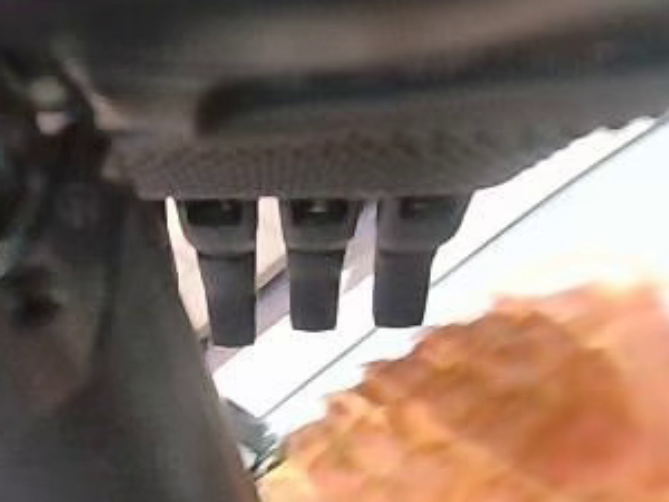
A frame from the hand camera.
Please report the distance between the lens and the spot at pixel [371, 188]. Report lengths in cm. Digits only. 7.6
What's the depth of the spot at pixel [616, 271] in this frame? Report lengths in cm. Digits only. 29.6
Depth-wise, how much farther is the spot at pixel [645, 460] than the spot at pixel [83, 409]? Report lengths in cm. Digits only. 7.7
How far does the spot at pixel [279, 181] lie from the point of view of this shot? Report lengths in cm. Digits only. 7.3
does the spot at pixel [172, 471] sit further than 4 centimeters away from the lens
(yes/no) yes
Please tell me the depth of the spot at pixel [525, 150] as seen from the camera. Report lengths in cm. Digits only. 6.9
